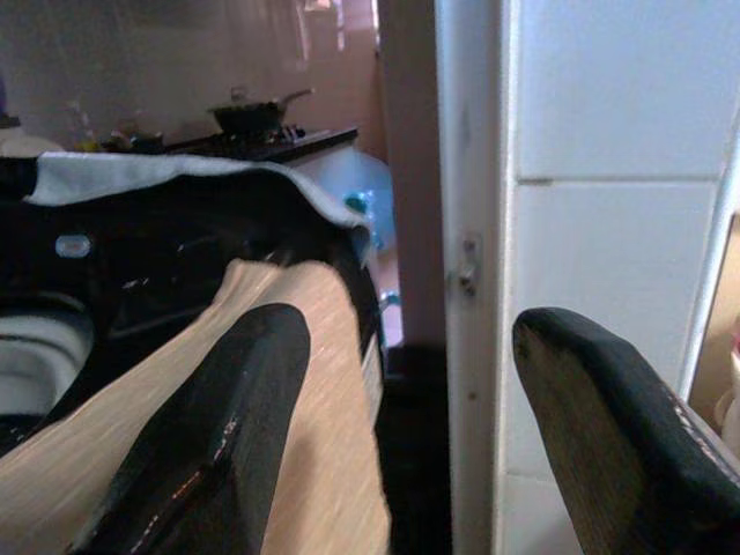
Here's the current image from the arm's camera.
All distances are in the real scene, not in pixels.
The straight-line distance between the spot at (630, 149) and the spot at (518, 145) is 6 centimeters.
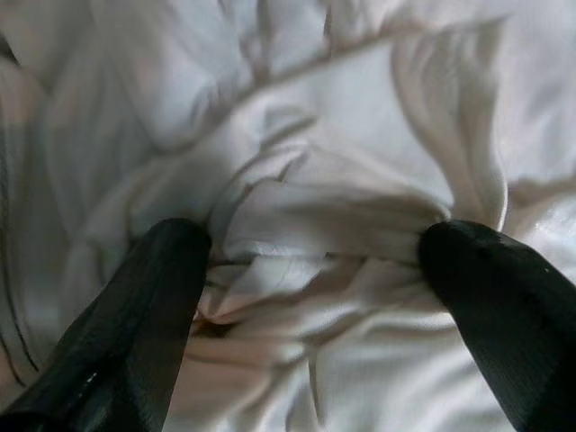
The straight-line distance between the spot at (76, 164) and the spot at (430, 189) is 10 centimeters.
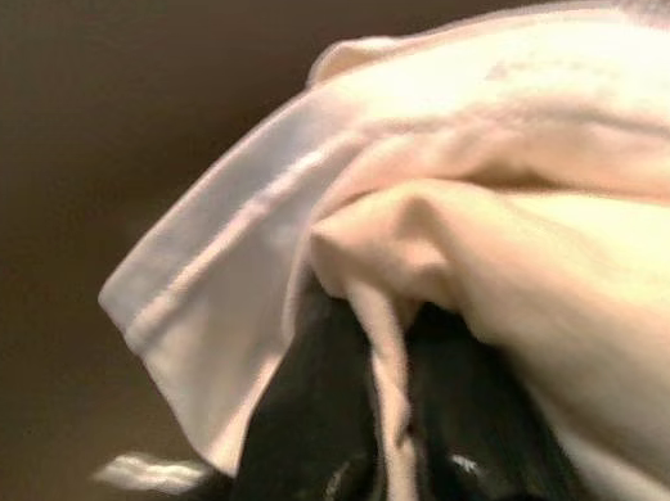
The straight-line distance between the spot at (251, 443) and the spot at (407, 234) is 3 centimeters.
